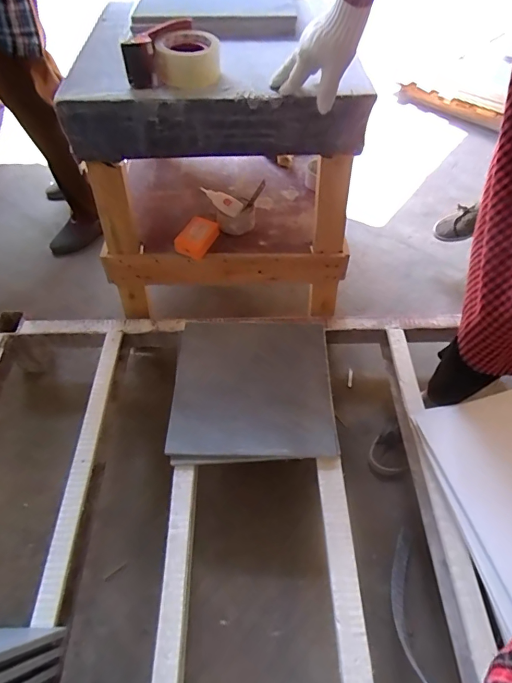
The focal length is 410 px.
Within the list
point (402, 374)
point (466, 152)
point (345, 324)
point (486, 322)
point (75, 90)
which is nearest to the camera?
point (486, 322)

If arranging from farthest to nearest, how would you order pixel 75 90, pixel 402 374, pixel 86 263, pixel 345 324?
pixel 86 263 > pixel 345 324 > pixel 402 374 > pixel 75 90

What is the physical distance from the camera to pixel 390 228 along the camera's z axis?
139.5 centimetres

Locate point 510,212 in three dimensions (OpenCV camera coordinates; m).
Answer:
(0.334, -0.169, 0.542)

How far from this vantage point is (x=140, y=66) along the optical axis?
61.1 centimetres

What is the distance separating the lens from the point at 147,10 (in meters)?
0.79

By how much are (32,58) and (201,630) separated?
1.27m

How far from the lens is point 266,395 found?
81.2cm

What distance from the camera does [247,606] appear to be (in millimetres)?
760

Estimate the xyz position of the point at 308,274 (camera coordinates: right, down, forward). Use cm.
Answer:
(11.4, -14.6, 89.7)

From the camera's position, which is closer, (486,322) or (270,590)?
(486,322)

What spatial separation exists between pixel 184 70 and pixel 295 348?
0.53 meters

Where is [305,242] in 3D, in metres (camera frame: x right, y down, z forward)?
(0.106, -0.214, 0.888)

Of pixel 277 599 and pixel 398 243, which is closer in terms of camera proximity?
pixel 277 599

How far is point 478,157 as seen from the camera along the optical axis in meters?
1.55

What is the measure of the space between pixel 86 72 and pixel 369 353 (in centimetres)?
83.1

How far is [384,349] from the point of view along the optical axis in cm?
95.3

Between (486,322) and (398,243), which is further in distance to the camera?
(398,243)

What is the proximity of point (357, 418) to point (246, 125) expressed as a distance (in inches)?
26.62

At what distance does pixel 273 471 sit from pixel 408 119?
173.6cm

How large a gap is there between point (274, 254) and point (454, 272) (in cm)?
67.3

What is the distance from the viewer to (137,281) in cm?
90.5

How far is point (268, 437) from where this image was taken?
0.76 m
